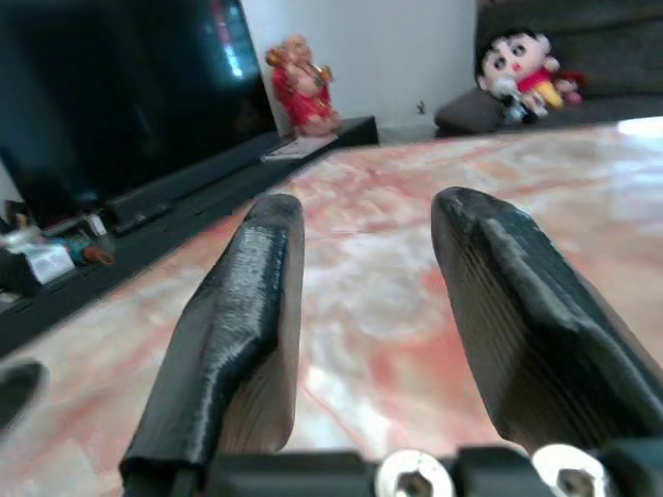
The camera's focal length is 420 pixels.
- Looking at this photo, what's the depth of the spot at pixel (152, 334)? In meters, please.
- 0.371 m
- Depth of the spot at pixel (412, 255) from the viewer? In meters, please.
- 0.382 m
- which is nearer, the spot at pixel (528, 155) or the spot at pixel (408, 388)
- the spot at pixel (408, 388)
- how far away is the spot at pixel (55, 462) from the camera in this shot
In meters, please.
- 0.259 m
